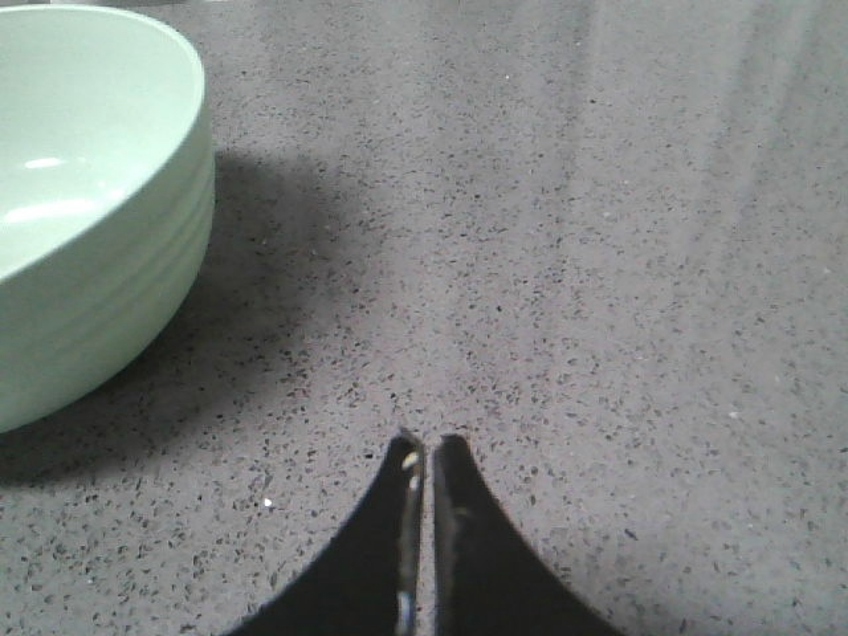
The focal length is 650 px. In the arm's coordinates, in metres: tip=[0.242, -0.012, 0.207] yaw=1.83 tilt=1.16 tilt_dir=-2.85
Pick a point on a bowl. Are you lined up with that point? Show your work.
Bowl: pixel (80, 199)
Spot straight below the gripper: below the image
Offset right in the image ≈ -0.169 m
Offset up in the image ≈ 0.201 m
Image right, in the arm's axes = (cos(yaw), sin(yaw)) = (cos(1.83), sin(1.83)) = (-0.256, 0.967)
Image up, in the arm's axes = (-sin(yaw), cos(yaw)) = (-0.967, -0.256)
Move = offset right * image right + offset up * image up = -0.169 * (-0.256, 0.967) + 0.201 * (-0.967, -0.256) = (-0.151, -0.215) m
Target = tip + move = (0.242, -0.012) + (-0.151, -0.215) = (0.091, -0.227) m
Length of the move = sqrt((-0.151)^2 + (-0.215)^2) = 0.263 m
Lined up (within 0.02 m)? 0.263 >= 0.02, so no
